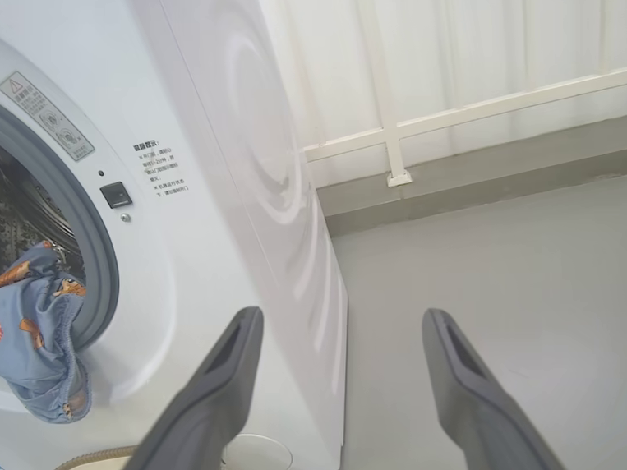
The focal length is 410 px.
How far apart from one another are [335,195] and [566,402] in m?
0.92

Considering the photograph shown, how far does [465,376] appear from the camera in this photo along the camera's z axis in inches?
3.19

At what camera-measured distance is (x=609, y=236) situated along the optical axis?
0.86 metres

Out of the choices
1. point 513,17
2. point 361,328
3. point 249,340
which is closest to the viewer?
point 249,340

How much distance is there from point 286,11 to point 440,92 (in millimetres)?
484

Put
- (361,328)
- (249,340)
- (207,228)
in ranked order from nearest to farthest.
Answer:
(249,340), (207,228), (361,328)

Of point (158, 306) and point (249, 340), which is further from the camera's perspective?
point (158, 306)

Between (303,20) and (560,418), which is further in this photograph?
(303,20)

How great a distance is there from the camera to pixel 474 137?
131.9 cm

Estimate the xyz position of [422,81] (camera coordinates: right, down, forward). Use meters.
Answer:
(0.315, -0.441, 1.220)

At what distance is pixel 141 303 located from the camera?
0.44m

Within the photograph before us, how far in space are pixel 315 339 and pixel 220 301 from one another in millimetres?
199

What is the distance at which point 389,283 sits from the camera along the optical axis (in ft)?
3.10

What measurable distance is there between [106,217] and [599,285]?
0.82m

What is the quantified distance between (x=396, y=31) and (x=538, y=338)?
0.91 meters

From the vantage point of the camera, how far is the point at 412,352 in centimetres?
72.4

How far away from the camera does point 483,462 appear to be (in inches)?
2.61

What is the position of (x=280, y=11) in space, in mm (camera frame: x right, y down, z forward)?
(-91, -604, 1177)

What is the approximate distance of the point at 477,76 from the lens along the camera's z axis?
119.6cm

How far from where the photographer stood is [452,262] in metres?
0.95

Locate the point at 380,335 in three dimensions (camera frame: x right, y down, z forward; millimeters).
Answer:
(133, 203, 790)

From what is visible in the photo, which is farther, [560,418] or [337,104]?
[337,104]

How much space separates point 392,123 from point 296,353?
935 mm
